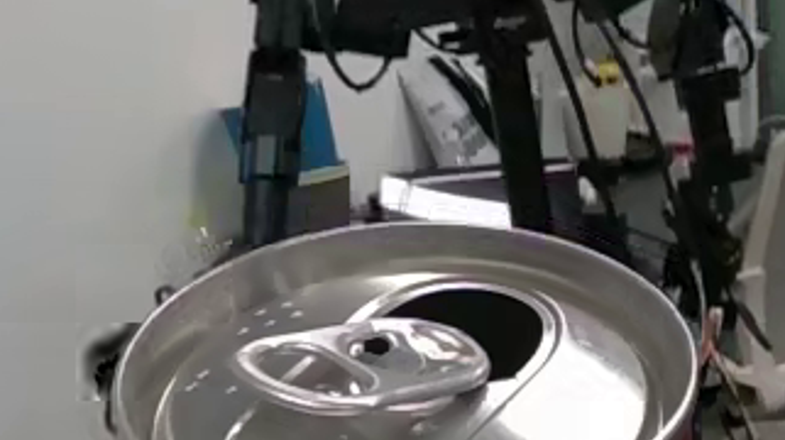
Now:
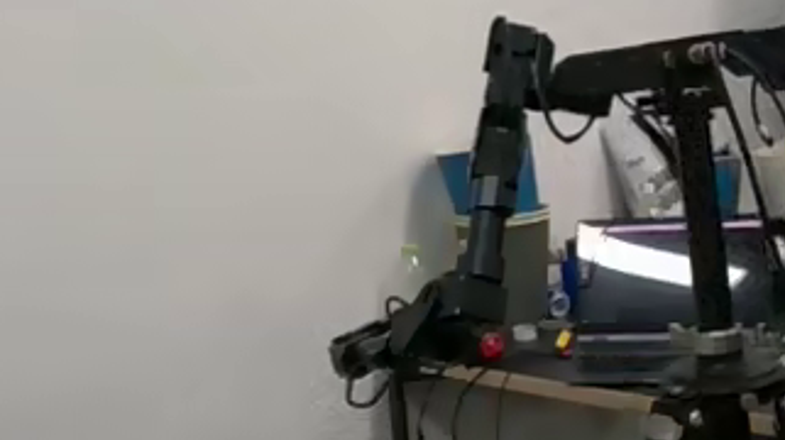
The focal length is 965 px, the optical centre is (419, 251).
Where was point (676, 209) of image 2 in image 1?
[484, 155]
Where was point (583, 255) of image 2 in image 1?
[389, 209]
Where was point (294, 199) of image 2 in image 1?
[57, 169]
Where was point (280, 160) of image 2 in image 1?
[35, 124]
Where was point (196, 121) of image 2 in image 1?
out of view
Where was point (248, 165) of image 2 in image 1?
out of view
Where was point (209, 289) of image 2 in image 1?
out of view
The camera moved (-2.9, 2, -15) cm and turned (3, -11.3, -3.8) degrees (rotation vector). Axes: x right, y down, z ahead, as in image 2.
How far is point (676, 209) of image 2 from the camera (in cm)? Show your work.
Match in image 1: (484, 155)
Lens distortion: small
With the camera's turn undone = (484, 155) rotated by (-3, 11.3, 3.8) degrees = (684, 215)
Shift in x = 684 - 676 = 8 px, too small to triangulate
Depth by eye ≈ 249.7 cm
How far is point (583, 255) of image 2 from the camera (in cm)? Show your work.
Match in image 1: (389, 209)
Lens distortion: small
With the camera's turn undone = (389, 209) rotated by (-3, 11.3, 3.8) degrees = (582, 264)
Shift in y = 264 - 255 = 9 px, too small to triangulate
Depth by eye ≈ 186.9 cm
